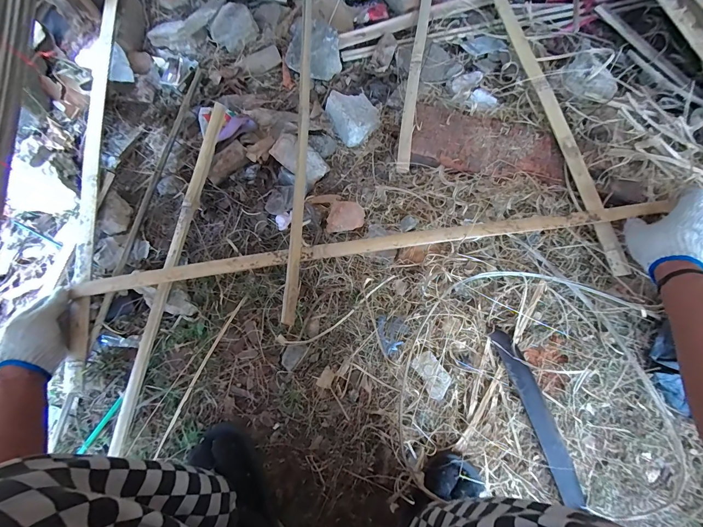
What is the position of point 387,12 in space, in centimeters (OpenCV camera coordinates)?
(8.5, -59.0, 76.0)

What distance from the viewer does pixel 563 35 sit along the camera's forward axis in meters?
0.691

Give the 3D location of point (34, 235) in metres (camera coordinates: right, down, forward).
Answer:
(-0.579, -0.051, 0.592)

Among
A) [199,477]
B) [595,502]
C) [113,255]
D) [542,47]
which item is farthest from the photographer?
[542,47]

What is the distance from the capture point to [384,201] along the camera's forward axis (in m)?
0.594

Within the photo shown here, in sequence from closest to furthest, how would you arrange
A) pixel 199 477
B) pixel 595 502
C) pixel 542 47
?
1. pixel 199 477
2. pixel 595 502
3. pixel 542 47

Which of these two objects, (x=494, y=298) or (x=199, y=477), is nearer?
(x=199, y=477)

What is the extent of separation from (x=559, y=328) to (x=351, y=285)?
34.3cm

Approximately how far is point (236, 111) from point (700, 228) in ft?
2.526

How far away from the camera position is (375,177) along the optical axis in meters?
0.636

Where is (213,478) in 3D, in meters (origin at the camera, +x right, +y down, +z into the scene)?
(-0.153, 0.238, 0.359)

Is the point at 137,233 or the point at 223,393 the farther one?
the point at 137,233

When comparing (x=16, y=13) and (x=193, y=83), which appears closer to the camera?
(x=16, y=13)

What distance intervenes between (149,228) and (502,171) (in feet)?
2.166

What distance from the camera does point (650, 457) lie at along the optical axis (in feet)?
1.575

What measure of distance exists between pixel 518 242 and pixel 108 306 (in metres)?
0.710

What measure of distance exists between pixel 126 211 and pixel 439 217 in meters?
0.582

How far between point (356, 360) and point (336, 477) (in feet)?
0.566

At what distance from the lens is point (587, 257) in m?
0.540

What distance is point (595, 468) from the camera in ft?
1.554

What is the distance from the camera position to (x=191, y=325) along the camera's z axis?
0.548m

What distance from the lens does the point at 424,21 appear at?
2.221 ft

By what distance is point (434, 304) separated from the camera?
0.531 meters
